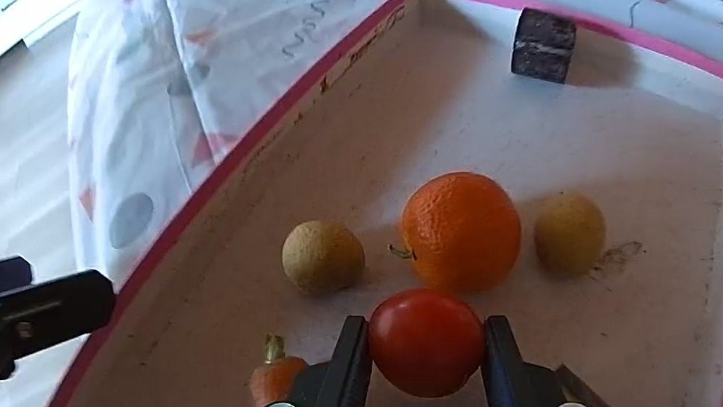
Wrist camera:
Could a parallel gripper set to 4 centimetres close around the tomato? Answer: yep
